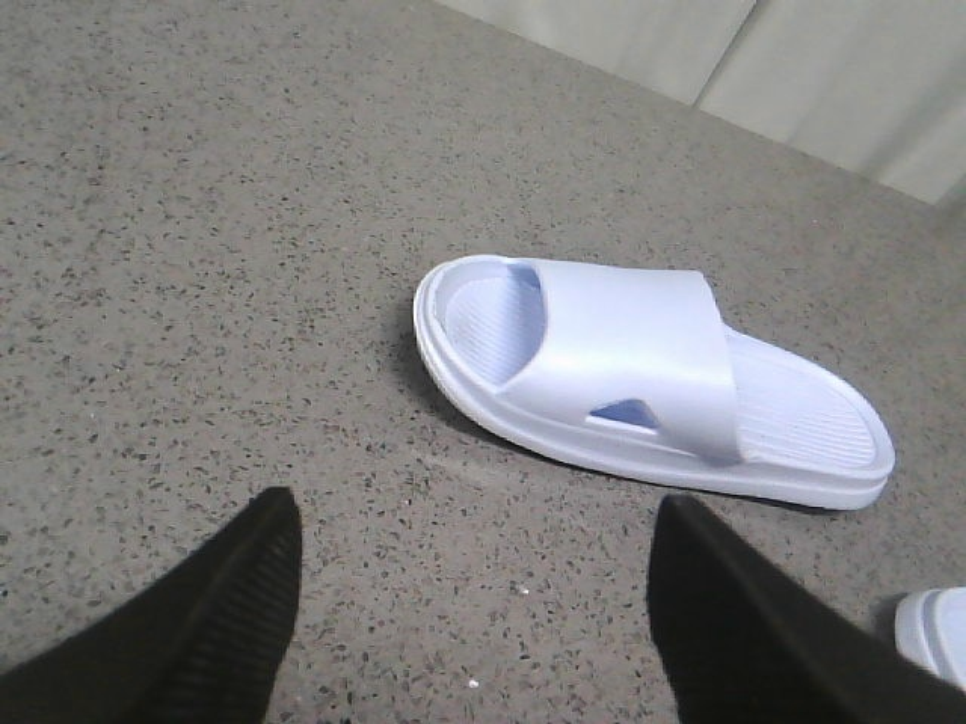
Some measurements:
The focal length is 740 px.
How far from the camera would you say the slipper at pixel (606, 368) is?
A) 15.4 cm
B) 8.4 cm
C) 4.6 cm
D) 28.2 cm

D) 28.2 cm

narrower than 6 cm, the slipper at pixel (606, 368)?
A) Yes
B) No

B) No

